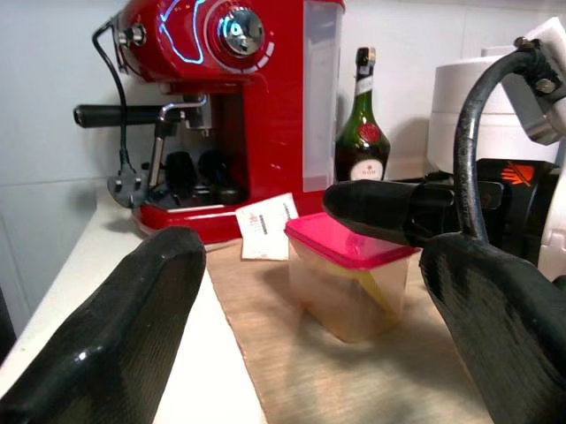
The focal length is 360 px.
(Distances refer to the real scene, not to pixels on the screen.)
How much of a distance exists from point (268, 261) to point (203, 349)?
0.140m

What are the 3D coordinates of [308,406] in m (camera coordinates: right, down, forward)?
(0.011, 0.104, 0.194)

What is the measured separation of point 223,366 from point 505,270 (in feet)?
0.655

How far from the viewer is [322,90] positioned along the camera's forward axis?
43.2cm

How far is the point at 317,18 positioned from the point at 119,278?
409 millimetres

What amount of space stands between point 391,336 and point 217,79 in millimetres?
304

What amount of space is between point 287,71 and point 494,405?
38.5cm

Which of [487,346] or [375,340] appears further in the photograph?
[375,340]

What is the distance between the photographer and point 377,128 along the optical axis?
58.8cm

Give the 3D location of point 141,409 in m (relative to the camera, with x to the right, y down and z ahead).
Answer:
(-0.027, 0.037, 0.068)

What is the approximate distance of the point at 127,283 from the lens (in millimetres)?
67

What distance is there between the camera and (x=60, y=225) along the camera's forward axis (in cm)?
56.7

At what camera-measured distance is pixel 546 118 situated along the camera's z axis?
145 mm

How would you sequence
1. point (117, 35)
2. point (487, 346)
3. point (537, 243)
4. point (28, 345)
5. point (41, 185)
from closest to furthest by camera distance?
point (487, 346), point (537, 243), point (28, 345), point (117, 35), point (41, 185)

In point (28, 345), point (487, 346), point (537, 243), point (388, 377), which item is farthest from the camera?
point (28, 345)

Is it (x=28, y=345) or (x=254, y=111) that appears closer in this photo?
(x=28, y=345)

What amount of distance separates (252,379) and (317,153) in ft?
0.970

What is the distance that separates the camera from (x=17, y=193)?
53.4 cm

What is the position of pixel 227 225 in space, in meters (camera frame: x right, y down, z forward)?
(-0.069, 0.013, 0.422)

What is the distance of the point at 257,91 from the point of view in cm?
39.9

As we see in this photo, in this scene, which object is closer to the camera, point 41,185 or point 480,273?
point 480,273

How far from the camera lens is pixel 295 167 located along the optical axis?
43.7 centimetres

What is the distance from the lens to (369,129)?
580 millimetres
